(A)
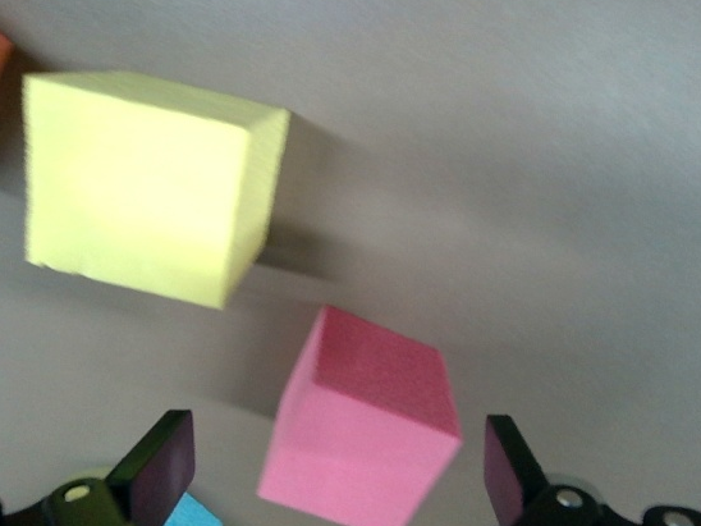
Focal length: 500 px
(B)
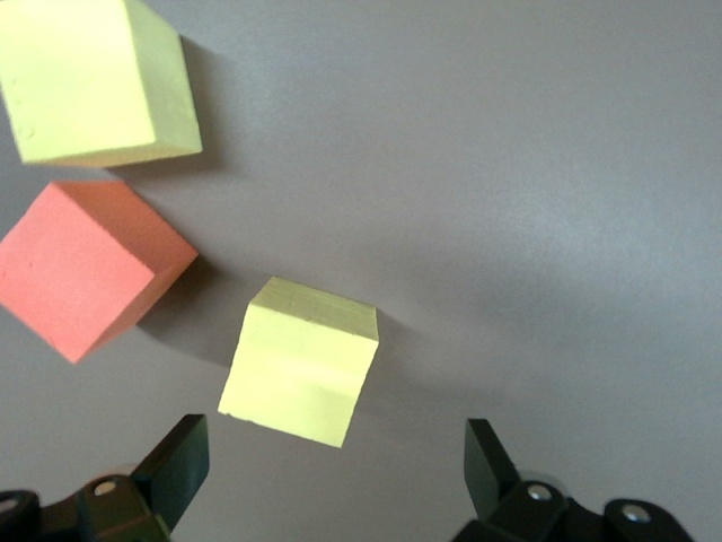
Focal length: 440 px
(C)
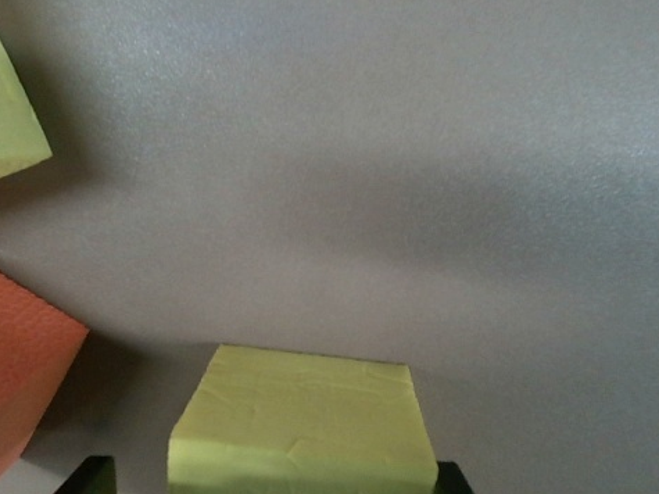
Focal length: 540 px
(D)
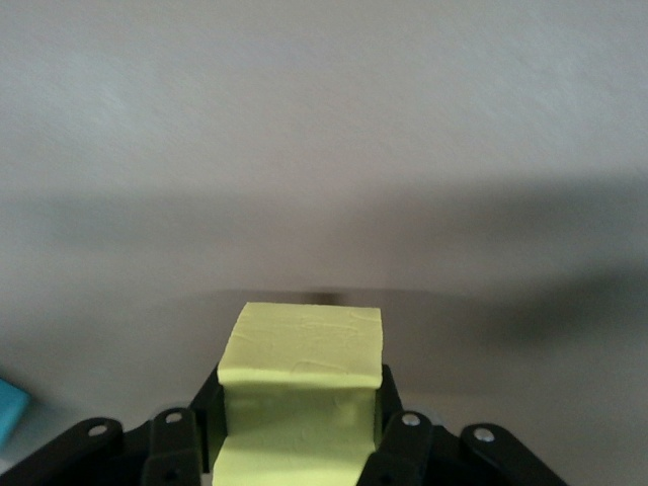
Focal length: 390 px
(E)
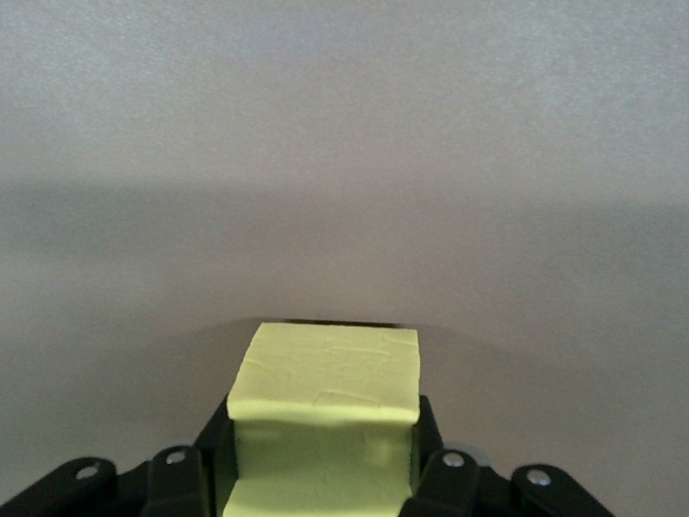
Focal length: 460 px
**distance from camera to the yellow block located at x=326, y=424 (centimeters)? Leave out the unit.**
13.3

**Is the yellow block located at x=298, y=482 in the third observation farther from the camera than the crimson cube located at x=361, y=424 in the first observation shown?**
No.

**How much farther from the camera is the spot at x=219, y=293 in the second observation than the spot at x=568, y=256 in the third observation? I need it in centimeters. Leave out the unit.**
8.9

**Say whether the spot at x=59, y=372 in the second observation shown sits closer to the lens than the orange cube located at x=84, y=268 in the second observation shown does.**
No.

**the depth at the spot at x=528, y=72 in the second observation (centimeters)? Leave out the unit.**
23.7

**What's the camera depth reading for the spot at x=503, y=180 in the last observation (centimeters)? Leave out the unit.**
17.9

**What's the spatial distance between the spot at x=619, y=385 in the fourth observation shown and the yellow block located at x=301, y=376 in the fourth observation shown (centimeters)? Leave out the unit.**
22.1

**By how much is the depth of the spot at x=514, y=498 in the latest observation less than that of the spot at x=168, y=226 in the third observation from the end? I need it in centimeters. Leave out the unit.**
6.6

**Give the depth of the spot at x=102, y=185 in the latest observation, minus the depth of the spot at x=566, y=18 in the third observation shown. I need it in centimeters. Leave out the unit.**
2.8

